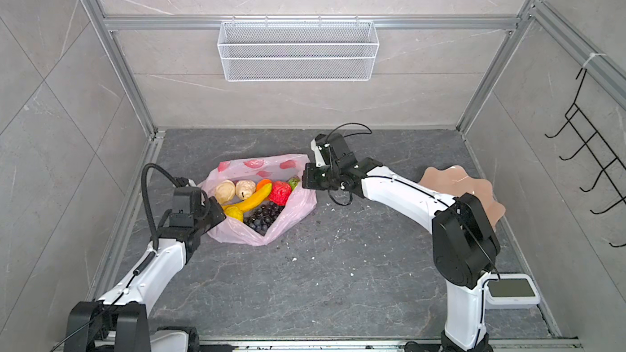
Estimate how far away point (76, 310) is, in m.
0.427
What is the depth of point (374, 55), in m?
0.895
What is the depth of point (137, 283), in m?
0.485
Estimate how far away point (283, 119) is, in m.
1.241
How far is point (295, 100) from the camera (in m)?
1.172
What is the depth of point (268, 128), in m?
1.230
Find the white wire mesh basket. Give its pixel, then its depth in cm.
(264, 58), 95.2 cm
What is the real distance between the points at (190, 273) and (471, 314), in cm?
67.0
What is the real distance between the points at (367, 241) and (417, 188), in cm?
40.3
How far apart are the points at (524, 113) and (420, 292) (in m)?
0.606
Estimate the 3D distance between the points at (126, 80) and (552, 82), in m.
1.246
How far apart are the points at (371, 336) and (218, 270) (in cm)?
42.5
